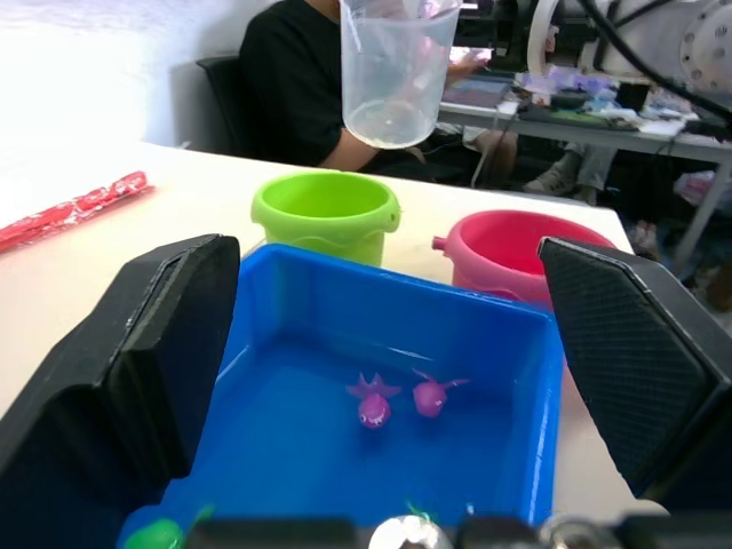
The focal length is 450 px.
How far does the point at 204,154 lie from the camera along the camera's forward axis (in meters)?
0.681

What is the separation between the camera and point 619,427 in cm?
7.2

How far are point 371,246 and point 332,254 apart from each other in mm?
32

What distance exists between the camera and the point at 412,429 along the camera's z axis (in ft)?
0.830

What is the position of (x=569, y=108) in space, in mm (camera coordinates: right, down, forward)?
(504, -399, 1095)

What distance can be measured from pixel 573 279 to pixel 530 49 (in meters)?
0.268

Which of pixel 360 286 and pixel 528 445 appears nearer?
pixel 528 445

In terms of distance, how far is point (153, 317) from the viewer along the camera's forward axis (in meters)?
0.062

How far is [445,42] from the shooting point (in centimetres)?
27.0

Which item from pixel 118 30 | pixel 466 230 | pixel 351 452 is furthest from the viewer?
pixel 118 30

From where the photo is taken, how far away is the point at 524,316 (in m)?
0.247

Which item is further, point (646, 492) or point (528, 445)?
point (528, 445)

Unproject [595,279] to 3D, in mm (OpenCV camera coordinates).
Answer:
(40, 2, 78)

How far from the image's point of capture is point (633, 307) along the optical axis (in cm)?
6.8

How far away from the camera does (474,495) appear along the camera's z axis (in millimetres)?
218

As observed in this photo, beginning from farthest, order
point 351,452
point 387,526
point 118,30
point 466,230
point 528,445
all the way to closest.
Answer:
point 118,30 → point 466,230 → point 351,452 → point 528,445 → point 387,526

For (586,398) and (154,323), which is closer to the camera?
(154,323)

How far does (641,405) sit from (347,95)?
0.969 feet

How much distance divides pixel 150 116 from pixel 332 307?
0.775 metres

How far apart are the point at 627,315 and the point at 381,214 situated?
260 mm

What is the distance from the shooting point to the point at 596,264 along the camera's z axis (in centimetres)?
7.8

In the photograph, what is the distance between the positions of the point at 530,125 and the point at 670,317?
3.559ft

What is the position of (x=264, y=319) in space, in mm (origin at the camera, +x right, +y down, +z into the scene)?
(-67, 33, 301)
